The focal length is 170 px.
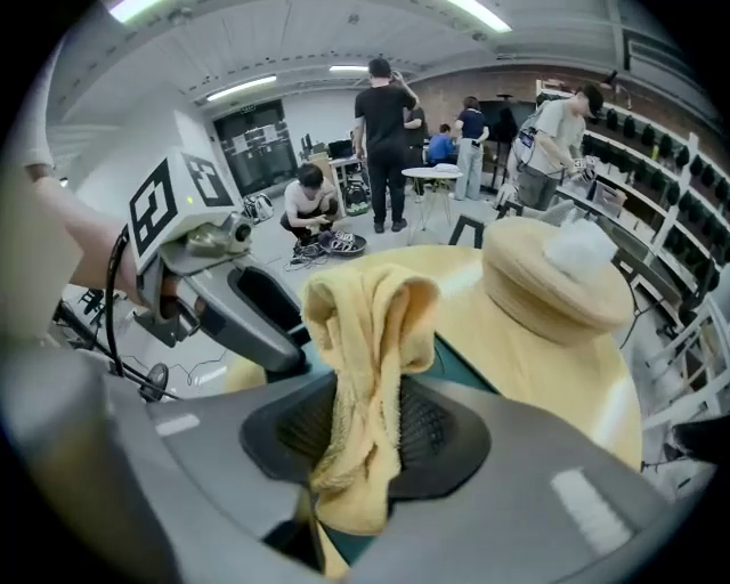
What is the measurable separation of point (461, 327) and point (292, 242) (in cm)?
225.9

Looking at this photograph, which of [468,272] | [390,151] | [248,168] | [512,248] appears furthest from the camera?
[248,168]

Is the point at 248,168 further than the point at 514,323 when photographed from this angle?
Yes

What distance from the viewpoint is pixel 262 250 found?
6.752 ft

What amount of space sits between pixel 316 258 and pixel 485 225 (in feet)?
4.859

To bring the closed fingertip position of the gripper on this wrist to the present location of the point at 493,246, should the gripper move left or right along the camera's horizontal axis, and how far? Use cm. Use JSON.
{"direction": "right", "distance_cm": 16.7}

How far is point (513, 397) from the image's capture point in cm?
13.2

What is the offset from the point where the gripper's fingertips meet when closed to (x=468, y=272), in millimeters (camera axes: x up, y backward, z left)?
(76, -166, -178)

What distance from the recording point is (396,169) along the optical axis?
1464 mm

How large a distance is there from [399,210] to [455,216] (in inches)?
34.62

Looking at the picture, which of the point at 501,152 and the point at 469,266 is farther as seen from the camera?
the point at 501,152

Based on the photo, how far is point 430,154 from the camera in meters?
2.605

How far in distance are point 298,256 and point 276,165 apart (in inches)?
167.49

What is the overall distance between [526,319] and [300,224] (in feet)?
5.627

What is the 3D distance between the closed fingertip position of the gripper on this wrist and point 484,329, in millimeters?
181

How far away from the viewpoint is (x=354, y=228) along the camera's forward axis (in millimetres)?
2132

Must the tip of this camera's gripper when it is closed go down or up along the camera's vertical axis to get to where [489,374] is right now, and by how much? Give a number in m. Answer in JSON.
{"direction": "down", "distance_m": 0.047}

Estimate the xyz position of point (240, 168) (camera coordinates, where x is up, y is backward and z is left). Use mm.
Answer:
(3248, -3535, 3558)

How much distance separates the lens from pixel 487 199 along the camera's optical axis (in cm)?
250.3

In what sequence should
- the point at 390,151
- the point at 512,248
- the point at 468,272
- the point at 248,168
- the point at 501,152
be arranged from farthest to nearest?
the point at 248,168 > the point at 501,152 > the point at 390,151 > the point at 468,272 > the point at 512,248

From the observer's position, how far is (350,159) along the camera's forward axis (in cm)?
193.5

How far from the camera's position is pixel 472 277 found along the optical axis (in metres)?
0.261

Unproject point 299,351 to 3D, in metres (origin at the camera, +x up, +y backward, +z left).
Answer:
(-0.052, -0.124, 0.054)

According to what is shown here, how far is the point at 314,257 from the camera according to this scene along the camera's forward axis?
5.492 feet

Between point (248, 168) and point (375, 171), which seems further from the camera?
point (248, 168)

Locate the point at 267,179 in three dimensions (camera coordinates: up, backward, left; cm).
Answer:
(303.8, -405.0, 290.2)

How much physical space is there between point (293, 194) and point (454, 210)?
2109 millimetres
